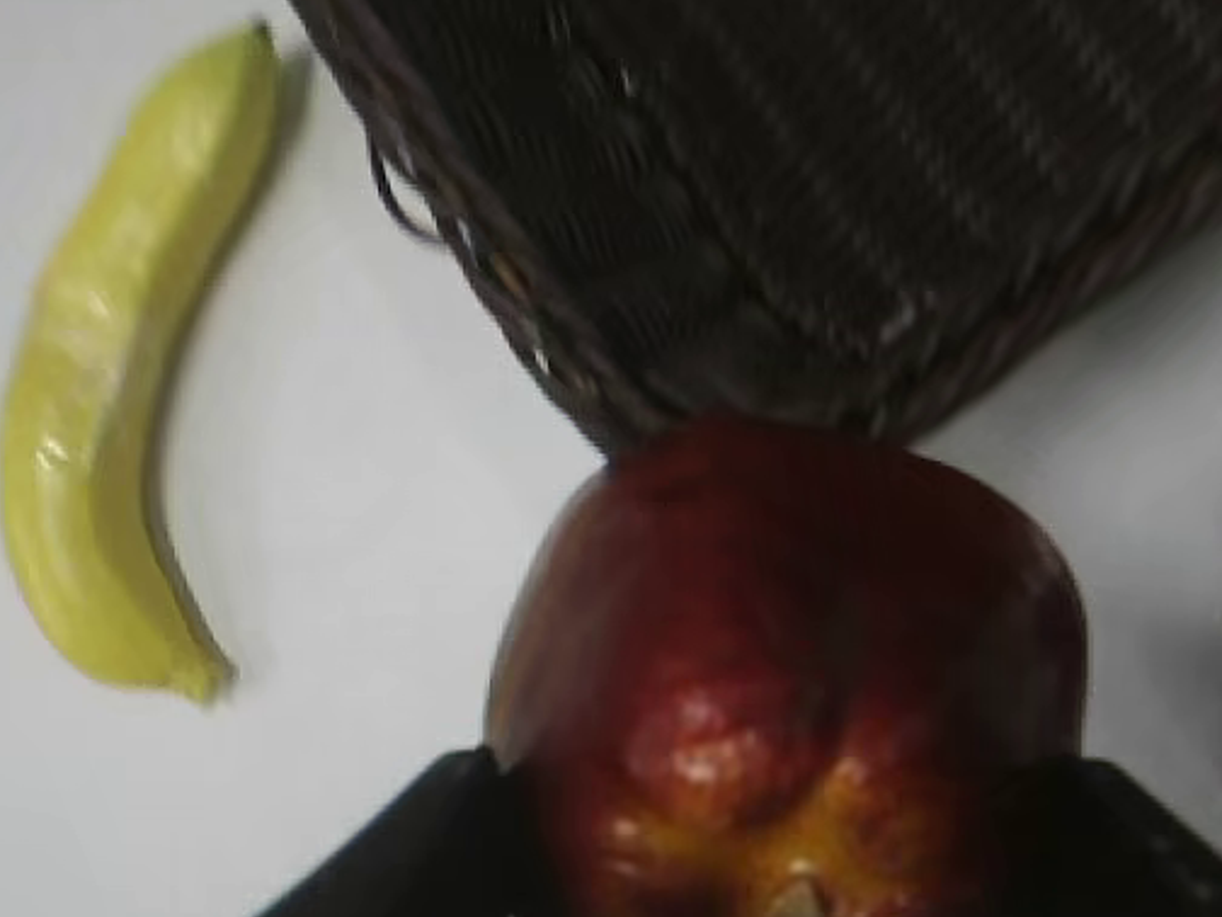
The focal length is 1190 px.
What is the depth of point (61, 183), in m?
0.36
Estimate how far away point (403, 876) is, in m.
0.09
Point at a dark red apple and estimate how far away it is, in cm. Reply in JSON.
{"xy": [784, 745], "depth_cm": 10.5}
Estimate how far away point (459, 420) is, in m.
0.34
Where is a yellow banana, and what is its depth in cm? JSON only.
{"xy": [117, 418], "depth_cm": 34.3}
